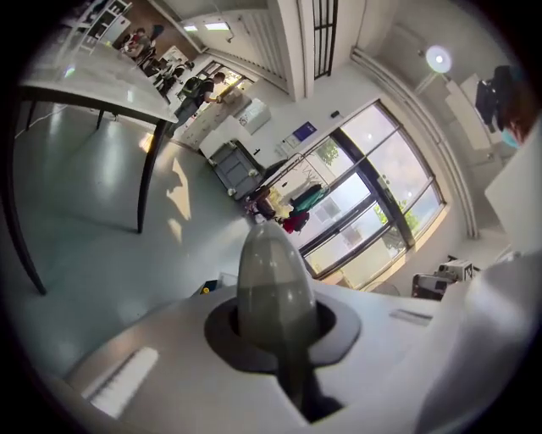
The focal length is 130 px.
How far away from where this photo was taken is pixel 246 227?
1851mm

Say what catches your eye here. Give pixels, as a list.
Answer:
- pan (209, 289)

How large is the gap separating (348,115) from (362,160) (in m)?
1.03

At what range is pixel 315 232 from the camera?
2.71m

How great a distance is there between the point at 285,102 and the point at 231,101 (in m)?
1.18

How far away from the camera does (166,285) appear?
0.55 m

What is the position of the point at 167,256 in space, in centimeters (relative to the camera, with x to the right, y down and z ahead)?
(-68.2, 25.8, 66.1)

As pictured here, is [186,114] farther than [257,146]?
No

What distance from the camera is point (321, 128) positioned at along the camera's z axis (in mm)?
2207

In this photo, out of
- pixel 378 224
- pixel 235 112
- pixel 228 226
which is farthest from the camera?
pixel 378 224

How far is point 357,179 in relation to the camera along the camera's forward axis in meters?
2.48

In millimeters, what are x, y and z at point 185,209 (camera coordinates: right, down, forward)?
(-825, -60, 1051)

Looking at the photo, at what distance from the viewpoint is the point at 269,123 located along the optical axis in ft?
7.88

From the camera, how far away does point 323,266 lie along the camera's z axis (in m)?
2.72

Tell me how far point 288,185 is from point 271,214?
27.22 inches

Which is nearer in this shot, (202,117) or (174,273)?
(174,273)

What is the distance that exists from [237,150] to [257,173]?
61.2cm

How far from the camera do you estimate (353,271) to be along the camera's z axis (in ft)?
8.39
